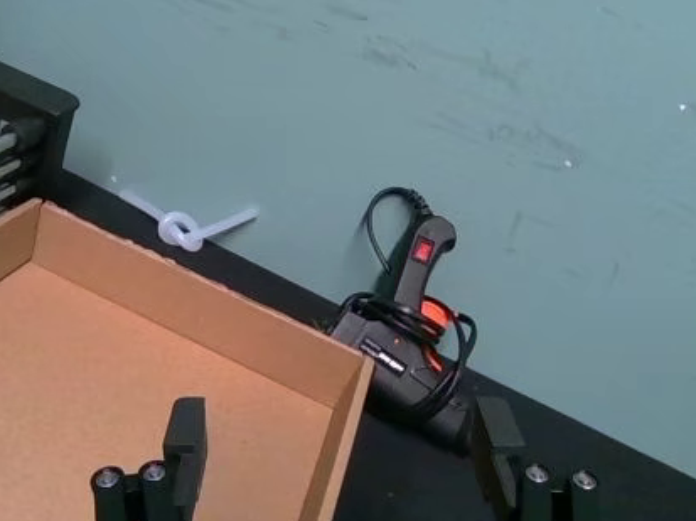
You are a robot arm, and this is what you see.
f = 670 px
the surface at [457, 417] → the surface at [400, 51] length: 203 millimetres.
Euclidean distance the surface at [176, 113] to the surface at [224, 118]: 35 millimetres.
range to the surface at [400, 51]: 370 millimetres.
the surface at [224, 118] z distance from camera: 417 millimetres.
distance from the surface at [673, 64] to the surface at [351, 73]: 169 millimetres.
